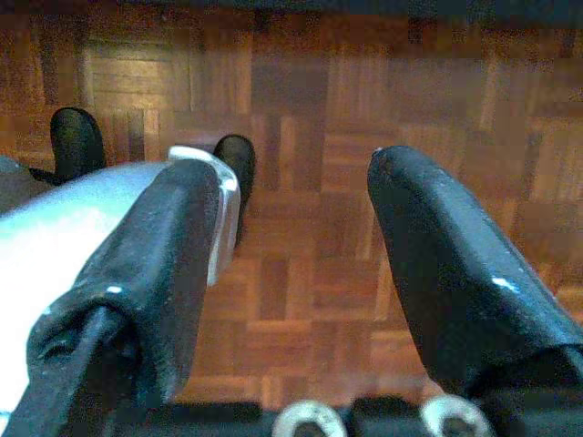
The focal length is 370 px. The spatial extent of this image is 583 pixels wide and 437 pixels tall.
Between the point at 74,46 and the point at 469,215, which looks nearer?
the point at 469,215

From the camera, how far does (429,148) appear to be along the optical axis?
668 millimetres

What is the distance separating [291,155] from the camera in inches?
25.50

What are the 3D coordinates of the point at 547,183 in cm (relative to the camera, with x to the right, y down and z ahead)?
(50.4, -6.3, 71.1)

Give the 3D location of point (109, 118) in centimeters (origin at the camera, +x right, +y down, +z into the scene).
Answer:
(-31.2, -16.4, 60.6)

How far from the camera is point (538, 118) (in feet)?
2.215

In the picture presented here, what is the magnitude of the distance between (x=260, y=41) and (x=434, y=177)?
23.56 inches

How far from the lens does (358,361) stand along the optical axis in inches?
30.64

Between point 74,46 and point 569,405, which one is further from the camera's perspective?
point 74,46

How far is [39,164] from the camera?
61.8 cm

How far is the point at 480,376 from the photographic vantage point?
0.061 metres

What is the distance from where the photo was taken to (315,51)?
60.5 centimetres

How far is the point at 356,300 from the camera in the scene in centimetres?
73.9

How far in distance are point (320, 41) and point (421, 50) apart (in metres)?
0.178

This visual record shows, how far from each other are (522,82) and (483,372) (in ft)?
2.489

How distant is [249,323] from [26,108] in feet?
1.803

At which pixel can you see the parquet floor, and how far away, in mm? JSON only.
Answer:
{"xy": [301, 208], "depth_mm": 675}
